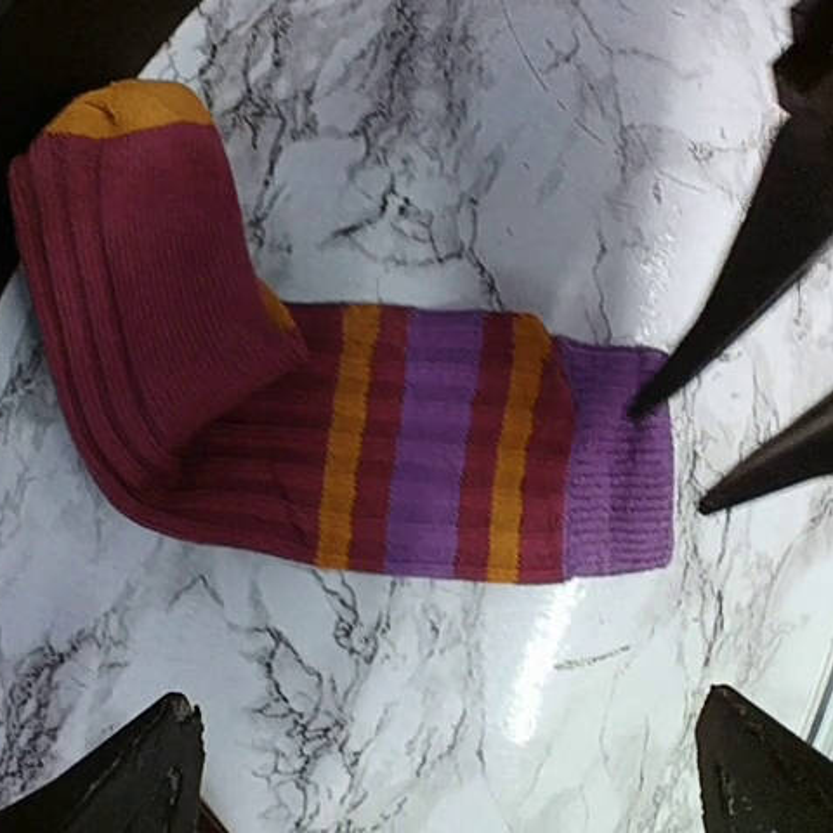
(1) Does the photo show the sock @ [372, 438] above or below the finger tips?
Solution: Above.
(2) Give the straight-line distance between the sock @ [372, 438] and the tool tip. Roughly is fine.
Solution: Approx. 4 in.
